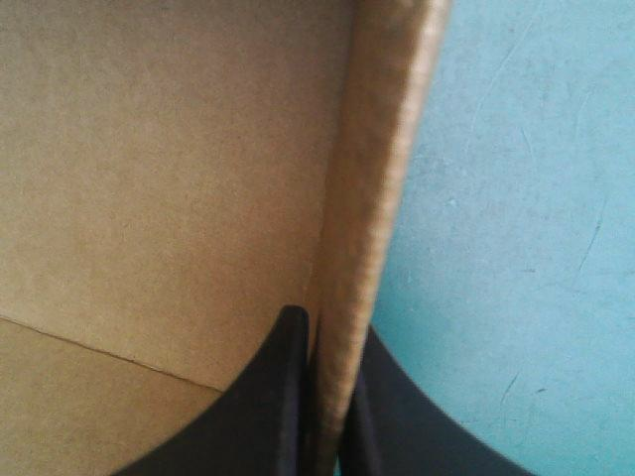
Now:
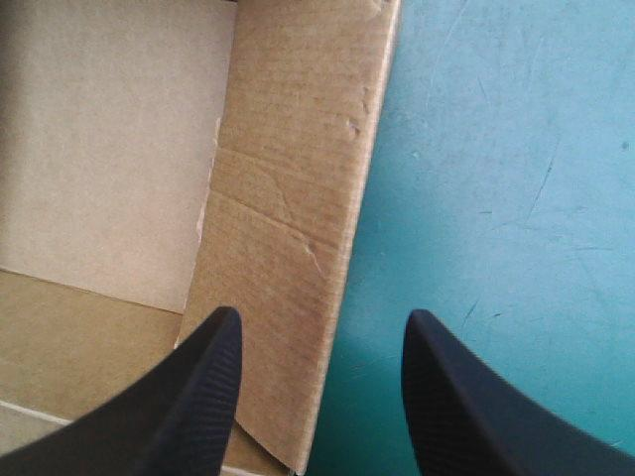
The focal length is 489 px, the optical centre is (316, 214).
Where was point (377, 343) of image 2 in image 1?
hidden
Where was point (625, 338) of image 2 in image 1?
out of view
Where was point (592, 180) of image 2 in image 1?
out of view
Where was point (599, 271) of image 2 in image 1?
out of view
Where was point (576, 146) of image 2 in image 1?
[626, 205]
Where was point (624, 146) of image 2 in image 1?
out of view
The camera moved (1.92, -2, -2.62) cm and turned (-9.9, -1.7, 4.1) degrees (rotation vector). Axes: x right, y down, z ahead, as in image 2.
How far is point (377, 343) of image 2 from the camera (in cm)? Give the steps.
In image 1: hidden, so can't triangulate
Depth by eye ≈ 27.1 cm
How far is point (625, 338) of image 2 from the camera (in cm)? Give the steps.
In image 1: out of view, so can't triangulate
Depth by eye ≈ 25.5 cm
